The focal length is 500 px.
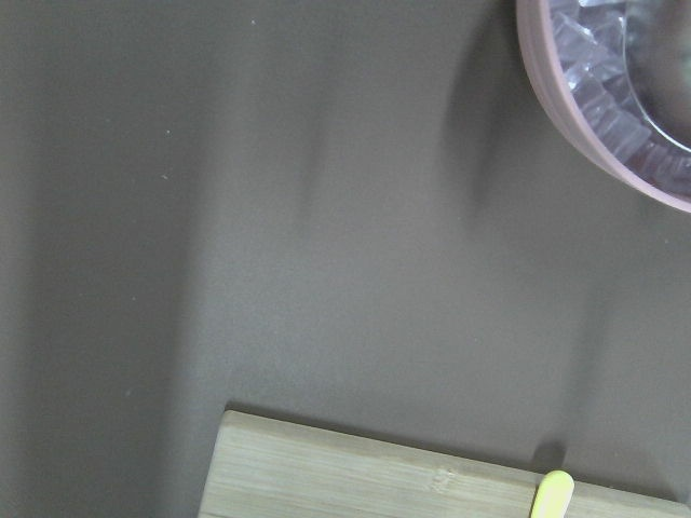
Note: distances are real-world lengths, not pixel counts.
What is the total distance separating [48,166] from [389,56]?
200 mm

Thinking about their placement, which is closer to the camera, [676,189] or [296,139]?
[676,189]

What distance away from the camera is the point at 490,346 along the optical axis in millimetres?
321

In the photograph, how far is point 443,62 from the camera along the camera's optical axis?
0.915 feet

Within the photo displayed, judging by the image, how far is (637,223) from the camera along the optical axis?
1.009ft

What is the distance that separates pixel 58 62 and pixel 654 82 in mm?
290

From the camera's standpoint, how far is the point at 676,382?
335mm

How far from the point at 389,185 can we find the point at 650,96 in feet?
0.443

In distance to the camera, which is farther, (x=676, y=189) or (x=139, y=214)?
(x=139, y=214)

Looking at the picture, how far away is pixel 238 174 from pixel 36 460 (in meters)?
0.227

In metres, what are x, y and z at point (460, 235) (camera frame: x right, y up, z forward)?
(0.069, 0.013, 0.303)

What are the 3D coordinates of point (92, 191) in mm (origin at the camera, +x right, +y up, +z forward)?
(-144, 37, 283)

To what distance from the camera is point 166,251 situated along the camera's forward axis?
11.56 inches

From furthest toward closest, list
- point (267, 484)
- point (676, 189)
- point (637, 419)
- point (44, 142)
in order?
point (637, 419), point (267, 484), point (44, 142), point (676, 189)

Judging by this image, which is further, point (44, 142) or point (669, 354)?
point (669, 354)

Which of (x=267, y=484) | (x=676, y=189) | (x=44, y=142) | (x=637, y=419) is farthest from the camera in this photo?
(x=637, y=419)

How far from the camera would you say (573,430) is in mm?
339

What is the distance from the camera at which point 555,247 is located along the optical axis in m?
0.308

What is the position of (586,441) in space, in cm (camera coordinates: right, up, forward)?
(16.4, -12.7, 34.1)

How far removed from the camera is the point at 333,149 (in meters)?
0.287

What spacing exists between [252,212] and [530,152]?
0.167 meters

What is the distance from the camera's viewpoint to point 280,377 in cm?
31.6

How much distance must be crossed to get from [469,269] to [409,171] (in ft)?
0.235
